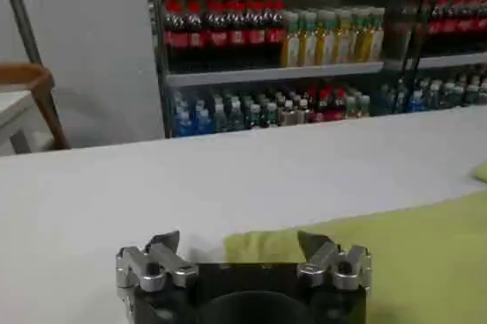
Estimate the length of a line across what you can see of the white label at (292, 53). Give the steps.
Actual span ≈ 10.7 cm
Edges: (292, 66), (293, 37)
Span in the image = √((293 − 292)² + (66 − 37)²) = 29 px
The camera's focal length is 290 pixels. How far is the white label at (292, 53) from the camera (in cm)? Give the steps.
Distance from the camera = focal length × actual span / span in the image = 290 × 10.7 / 29 = 107.0 cm
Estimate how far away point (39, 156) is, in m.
0.392
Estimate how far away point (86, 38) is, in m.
1.478
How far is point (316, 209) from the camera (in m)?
0.276
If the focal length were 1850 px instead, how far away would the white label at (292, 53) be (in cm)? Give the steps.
Distance from the camera = focal length × actual span / span in the image = 1850 × 10.7 / 29 = 682.6 cm
